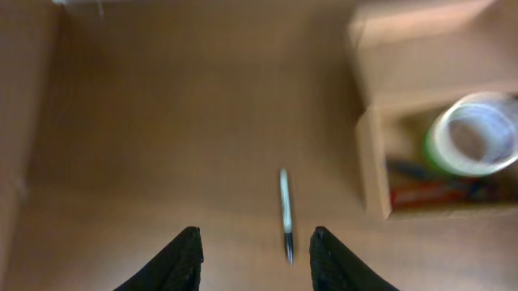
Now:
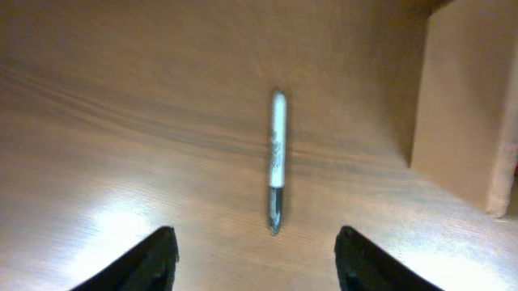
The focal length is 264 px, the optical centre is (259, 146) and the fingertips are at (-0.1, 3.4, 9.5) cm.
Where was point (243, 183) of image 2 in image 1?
[267, 234]
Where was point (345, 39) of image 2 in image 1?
[314, 139]
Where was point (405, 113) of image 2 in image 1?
[355, 178]
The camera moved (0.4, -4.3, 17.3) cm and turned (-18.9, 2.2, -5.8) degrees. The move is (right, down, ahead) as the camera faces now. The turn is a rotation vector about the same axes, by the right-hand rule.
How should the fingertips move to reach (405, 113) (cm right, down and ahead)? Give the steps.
Same point in image 1: (355, 178)
Lens distortion: small
Corrected for the turn = (355, 178) rotated by (18.9, -2.2, 5.8) degrees = (345, 99)
Parallax in x = 345 - 405 = -60 px
Pixels from centre = 345 - 259 = 86 px
Depth = (focal length * move right - pixels from centre * move ahead) / parallax = (264 * 0.4 - 86 * 17.3) / (-60) = (105.6 - 1487.8) / (-60) = -1382.2 / (-60) = 23.0 cm
Right of the camera = (x - centre x) * depth / focal length = (405 - 259) * 23.0 / 264 = 12.7 cm
Down from the camera = (y - centre y) * depth / focal length = (113 - 146) * 23.0 / 264 = -2.9 cm
Offset = (right, down, depth) - fingertips = (12.7, -2.9, 23.0) - (-0.1, 3.4, 9.5) = (12.8, -6.3, 13.5) cm
Between the fingers? no
